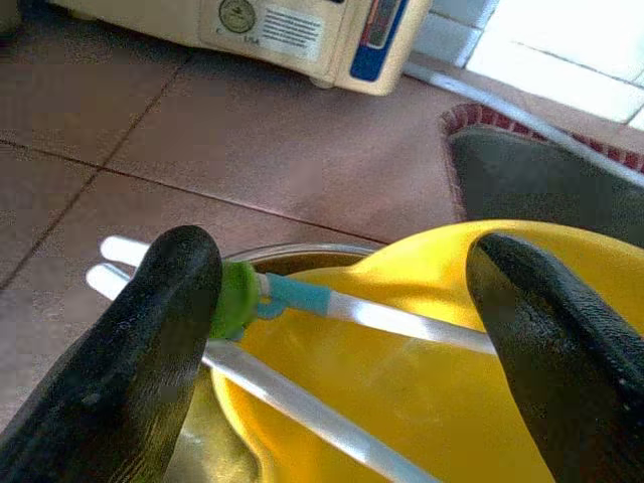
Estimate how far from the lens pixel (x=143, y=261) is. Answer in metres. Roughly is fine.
0.08 metres

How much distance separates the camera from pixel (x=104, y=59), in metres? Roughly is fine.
0.24 metres

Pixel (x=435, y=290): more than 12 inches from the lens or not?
No

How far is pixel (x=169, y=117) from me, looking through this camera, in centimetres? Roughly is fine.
22 centimetres

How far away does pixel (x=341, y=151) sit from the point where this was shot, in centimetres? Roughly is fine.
25 centimetres

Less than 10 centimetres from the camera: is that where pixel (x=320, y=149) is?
No

